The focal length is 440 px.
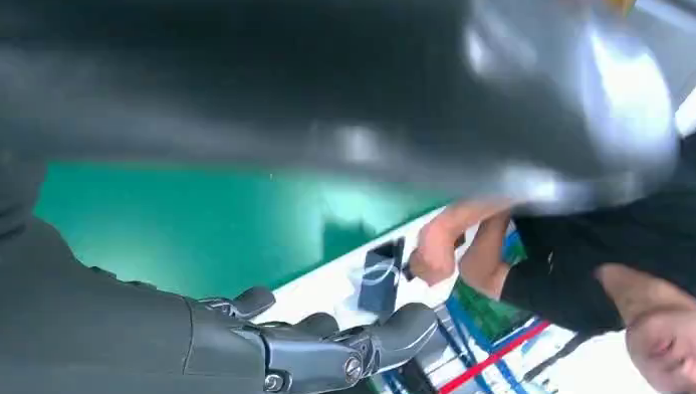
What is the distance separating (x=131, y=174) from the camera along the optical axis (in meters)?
0.425

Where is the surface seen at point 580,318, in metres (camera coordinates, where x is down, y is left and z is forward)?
(0.273, -0.521, 0.990)

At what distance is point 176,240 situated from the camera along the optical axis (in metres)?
0.524

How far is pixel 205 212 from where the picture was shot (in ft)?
1.697

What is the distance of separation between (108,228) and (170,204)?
0.069 metres

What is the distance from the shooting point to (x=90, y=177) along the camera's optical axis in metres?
0.403

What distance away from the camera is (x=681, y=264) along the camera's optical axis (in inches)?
32.97

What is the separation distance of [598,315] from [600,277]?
90 mm

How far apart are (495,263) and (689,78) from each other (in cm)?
67.1

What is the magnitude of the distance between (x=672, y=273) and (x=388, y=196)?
0.585m

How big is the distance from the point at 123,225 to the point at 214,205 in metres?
0.103

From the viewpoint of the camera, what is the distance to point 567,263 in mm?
983

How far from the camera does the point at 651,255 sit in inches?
33.96

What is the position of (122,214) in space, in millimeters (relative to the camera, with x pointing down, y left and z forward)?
(19, 243, 453)

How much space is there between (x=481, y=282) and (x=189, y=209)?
0.831 metres

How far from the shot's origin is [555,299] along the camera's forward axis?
3.349ft

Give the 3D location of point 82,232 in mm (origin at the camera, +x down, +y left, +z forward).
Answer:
(38, 281, 442)

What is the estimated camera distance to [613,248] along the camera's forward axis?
0.909 metres
